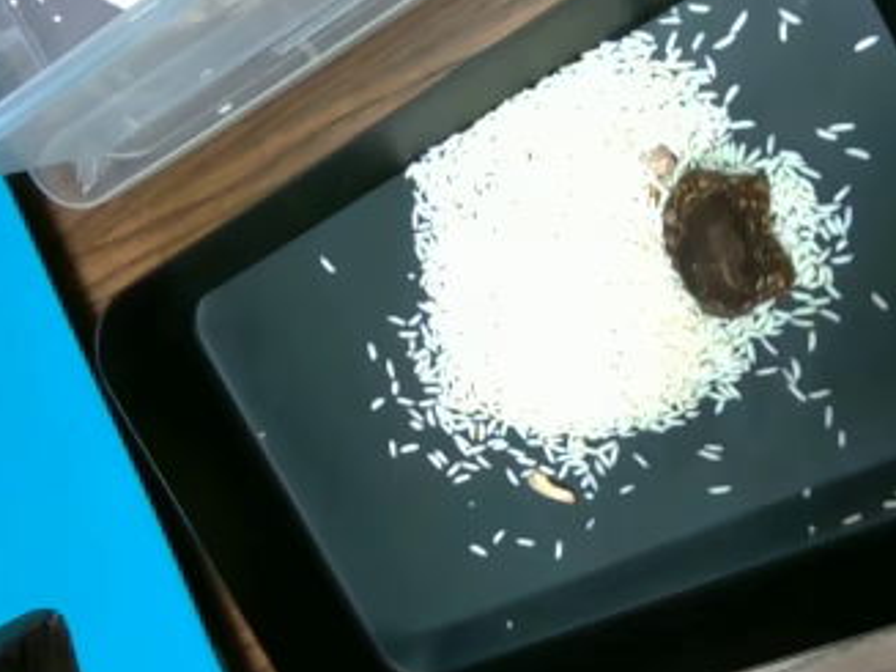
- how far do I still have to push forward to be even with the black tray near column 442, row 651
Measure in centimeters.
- Around 18.1 cm forward.
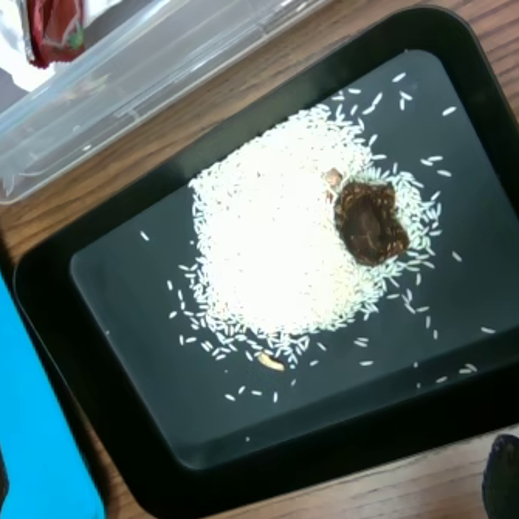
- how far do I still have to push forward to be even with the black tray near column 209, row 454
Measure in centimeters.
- Around 18.1 cm forward.
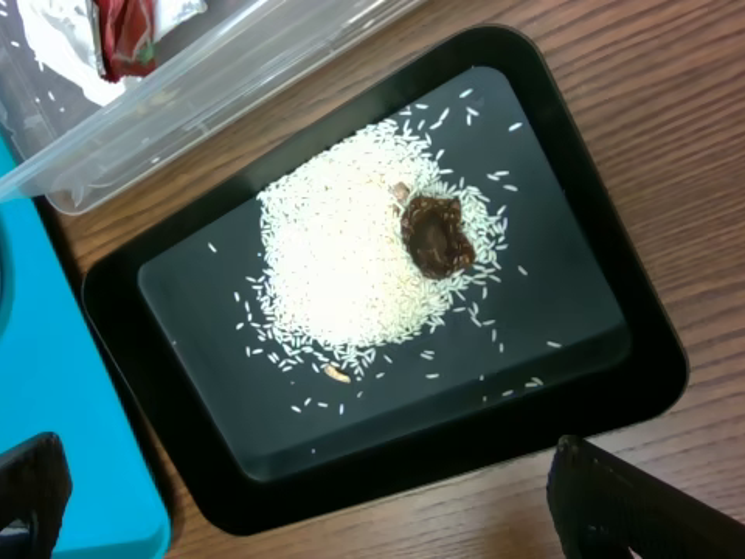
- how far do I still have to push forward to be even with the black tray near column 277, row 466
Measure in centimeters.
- Around 17.8 cm forward.
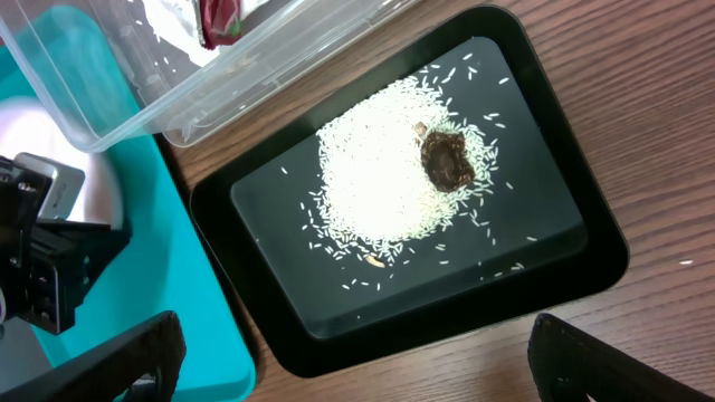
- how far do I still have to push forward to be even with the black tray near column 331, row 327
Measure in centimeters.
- Around 18.1 cm forward.
